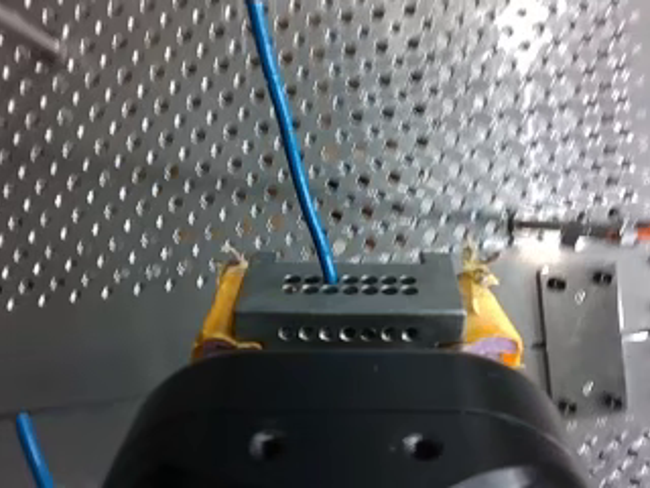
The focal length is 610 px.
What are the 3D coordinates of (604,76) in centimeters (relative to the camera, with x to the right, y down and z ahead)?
(18.0, -10.8, 38.9)

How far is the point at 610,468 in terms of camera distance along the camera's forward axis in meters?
0.406

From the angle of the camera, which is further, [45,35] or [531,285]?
[531,285]

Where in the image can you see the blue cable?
(293,153)

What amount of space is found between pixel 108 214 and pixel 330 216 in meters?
0.142

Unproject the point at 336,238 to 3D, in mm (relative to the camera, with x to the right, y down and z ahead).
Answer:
(7, -3, 396)

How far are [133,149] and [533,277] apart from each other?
0.272m

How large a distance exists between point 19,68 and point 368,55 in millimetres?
217

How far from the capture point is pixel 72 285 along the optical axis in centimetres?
39.7

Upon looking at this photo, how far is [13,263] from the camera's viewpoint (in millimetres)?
395

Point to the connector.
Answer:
(346, 299)

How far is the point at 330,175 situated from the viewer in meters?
0.393

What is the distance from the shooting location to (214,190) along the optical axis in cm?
39.3

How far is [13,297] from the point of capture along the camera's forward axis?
0.397 meters

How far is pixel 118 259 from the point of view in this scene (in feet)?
1.297

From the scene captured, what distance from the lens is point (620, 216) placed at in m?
0.396

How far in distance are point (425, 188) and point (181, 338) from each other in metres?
0.186

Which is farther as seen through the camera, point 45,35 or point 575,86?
point 575,86
